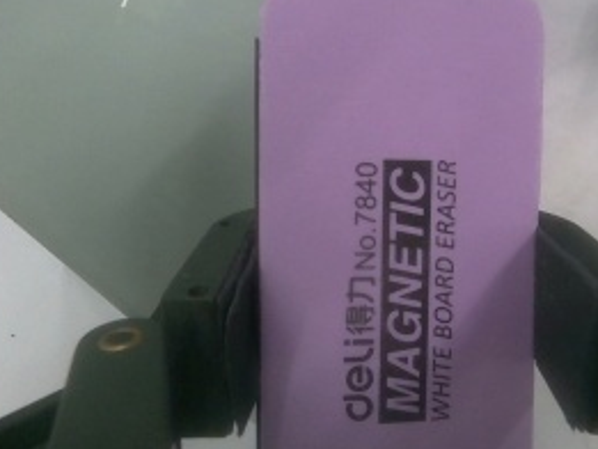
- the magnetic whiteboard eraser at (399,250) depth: 7.6 centimeters
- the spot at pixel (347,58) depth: 7.6 centimeters
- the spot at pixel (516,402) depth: 7.8 centimeters
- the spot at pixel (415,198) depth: 7.6 centimeters
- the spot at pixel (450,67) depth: 7.7 centimeters
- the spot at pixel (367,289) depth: 7.6 centimeters
